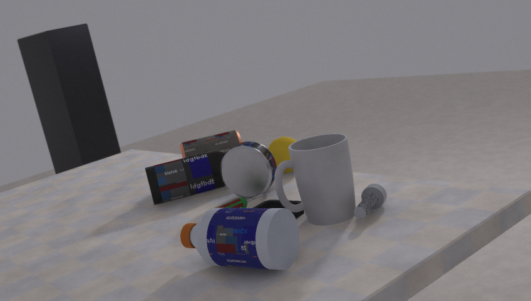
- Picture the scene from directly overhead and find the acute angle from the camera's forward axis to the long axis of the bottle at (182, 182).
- About 79°
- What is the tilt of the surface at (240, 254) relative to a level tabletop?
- About 81°
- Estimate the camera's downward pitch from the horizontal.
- About 13°
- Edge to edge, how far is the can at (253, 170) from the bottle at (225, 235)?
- About 199 millimeters
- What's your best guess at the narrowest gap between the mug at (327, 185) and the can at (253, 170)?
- About 118 millimeters
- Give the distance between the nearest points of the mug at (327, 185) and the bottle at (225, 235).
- About 65 millimeters
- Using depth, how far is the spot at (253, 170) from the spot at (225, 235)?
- About 277 millimeters
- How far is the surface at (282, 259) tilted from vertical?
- About 0°
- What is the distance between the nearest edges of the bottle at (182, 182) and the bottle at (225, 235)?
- About 262 millimeters
